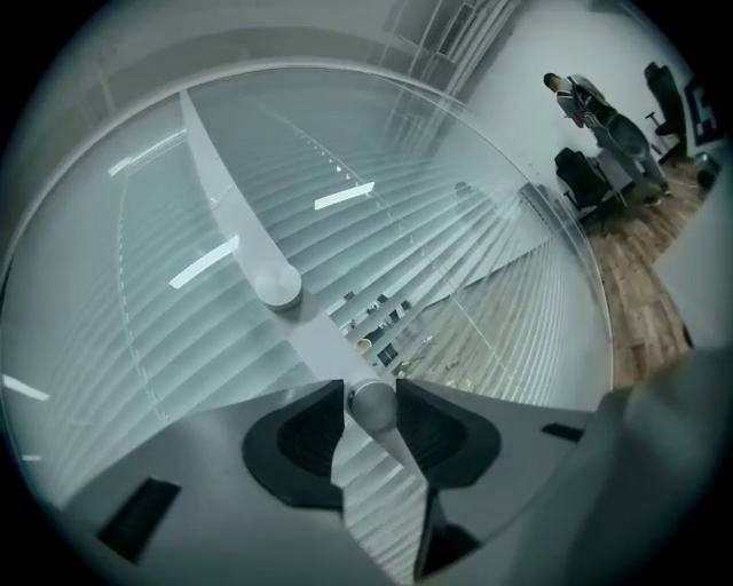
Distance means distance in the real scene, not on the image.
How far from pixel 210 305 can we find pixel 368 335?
0.15 meters

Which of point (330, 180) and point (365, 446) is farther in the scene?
point (330, 180)

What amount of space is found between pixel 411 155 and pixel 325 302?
0.37 meters

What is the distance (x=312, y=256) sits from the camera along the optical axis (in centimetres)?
17.3

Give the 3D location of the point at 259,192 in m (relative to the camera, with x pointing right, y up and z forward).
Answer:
(-0.136, 0.127, 0.179)

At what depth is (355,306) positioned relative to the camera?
169 millimetres

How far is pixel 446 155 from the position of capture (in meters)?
0.37

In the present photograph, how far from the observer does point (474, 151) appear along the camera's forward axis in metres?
0.47

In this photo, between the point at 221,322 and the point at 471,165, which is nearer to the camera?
the point at 221,322

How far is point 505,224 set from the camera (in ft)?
1.09

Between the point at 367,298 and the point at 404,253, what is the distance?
0.08 metres

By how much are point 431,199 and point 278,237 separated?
0.821ft

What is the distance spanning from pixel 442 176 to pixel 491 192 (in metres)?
0.18

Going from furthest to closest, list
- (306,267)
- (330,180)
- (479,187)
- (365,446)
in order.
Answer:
(479,187) > (330,180) > (306,267) > (365,446)

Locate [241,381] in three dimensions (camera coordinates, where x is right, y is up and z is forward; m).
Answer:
(-0.108, -0.076, 0.119)

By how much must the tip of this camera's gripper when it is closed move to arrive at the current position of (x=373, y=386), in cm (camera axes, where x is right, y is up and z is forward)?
(-0.3, -1.4, 0.6)

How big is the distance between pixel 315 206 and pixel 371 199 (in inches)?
3.13

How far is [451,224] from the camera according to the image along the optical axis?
26.3 cm

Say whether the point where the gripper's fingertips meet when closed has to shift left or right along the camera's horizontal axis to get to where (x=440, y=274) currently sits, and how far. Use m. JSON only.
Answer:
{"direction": "right", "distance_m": 0.088}

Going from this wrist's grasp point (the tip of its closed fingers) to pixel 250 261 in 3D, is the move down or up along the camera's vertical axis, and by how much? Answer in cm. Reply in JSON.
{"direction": "up", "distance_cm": 7.7}

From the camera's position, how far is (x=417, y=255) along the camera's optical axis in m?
0.21

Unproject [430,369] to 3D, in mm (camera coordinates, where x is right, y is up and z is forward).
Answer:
(67, -82, 170)

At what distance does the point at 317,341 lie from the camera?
0.11 m

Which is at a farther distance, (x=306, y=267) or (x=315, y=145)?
(x=315, y=145)

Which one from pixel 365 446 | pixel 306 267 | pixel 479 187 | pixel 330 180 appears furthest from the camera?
pixel 479 187

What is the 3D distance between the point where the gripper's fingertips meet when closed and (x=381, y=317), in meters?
0.07

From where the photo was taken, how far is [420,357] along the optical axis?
172 millimetres
